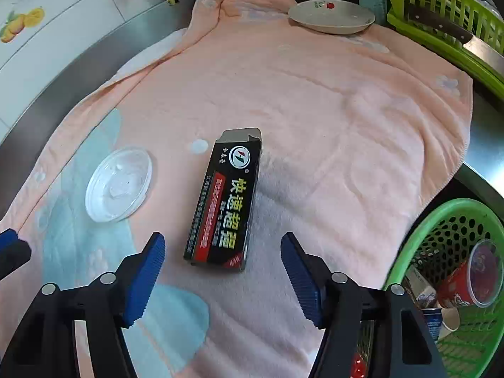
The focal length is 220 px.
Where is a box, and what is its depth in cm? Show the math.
Position in the image: (226, 198)
Endpoints: (200, 192), (252, 200)
Size in the image = sqrt((252 - 200)^2 + (200 - 192)^2) = 53 px
Actual size: about 4.2 cm
Distance = focal length * actual size / size in the image = 220 * 4.2 / 53 = 17.4 cm
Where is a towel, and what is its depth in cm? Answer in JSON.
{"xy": [327, 117], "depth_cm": 19.7}
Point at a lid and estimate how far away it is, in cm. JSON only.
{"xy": [119, 184], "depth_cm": 23.4}
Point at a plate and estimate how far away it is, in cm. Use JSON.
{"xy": [330, 16], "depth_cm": 30.7}
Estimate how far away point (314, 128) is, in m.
0.20
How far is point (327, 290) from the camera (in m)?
0.07
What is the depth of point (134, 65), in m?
0.35
